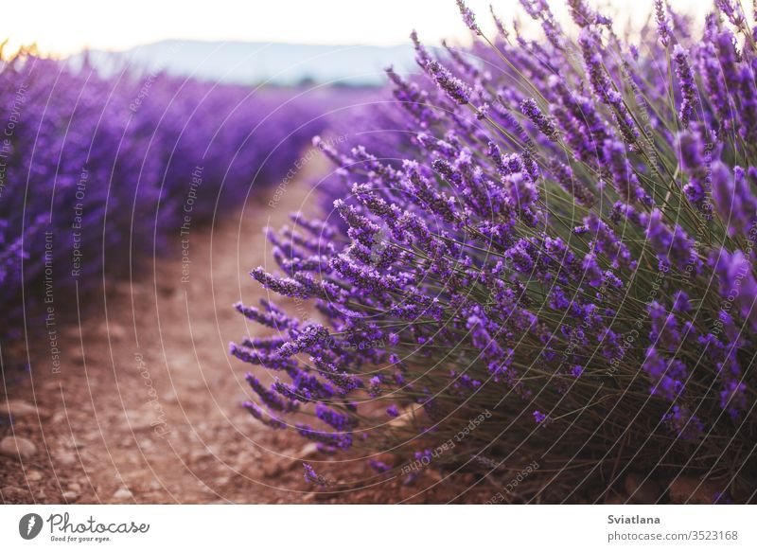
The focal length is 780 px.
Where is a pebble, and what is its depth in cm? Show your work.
Location: (693, 491)
Opposite edges: (670, 489), (716, 492)
Apparent span = sqrt((716 - 670)**2 + (492 - 489)**2) = 46 px
Actual span ~ 6.0 cm
Depth = focal length * actual span / apparent span = 780 * 6.0 / 46 = 101.7 cm
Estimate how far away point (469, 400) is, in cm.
111.0
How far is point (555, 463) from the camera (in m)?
1.10
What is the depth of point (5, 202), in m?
1.43
